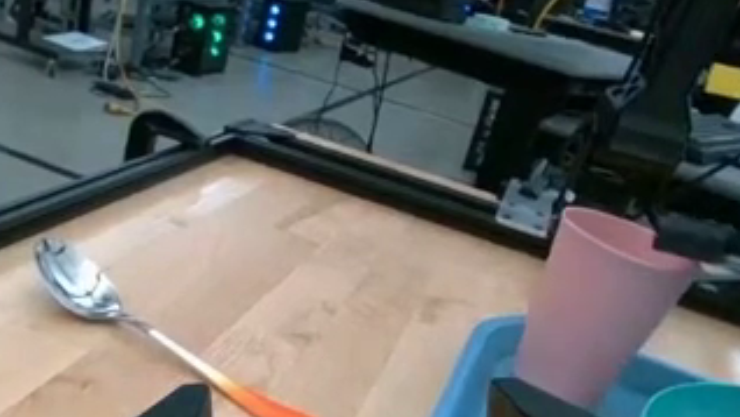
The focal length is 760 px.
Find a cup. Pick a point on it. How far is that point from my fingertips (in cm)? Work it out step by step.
Where the fingertips would meet: pixel (343, 405), depth ≈ 11.0 cm
Cup: pixel (610, 287), depth ≈ 41.2 cm
Forward = object depth - fingertip depth = 41.2 - 11.0 = 30.2 cm
Right of the fingertips ≈ 17.5 cm
Down from the fingertips ≈ -1.1 cm
Distance = sqrt(forward^2 + right^2 + down^2) = sqrt(30.2^2 + 17.5^2 + (-1.1)^2) = 34.9 cm
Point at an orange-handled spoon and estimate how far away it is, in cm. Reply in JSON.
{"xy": [73, 278], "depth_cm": 43.9}
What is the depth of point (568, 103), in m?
1.10
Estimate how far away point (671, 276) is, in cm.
40.4
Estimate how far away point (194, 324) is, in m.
0.46
